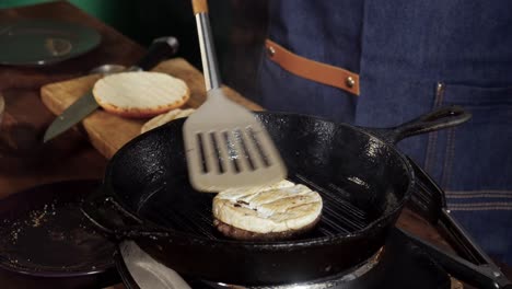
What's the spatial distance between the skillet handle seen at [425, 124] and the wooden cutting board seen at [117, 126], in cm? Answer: 50.1
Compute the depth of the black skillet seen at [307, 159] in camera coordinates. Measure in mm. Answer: 1093
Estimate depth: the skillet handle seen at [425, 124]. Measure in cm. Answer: 102.2
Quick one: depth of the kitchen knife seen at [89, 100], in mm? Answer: 1432
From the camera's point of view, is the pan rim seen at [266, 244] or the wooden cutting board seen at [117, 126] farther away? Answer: wooden cutting board
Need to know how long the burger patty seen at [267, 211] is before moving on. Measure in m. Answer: 0.102
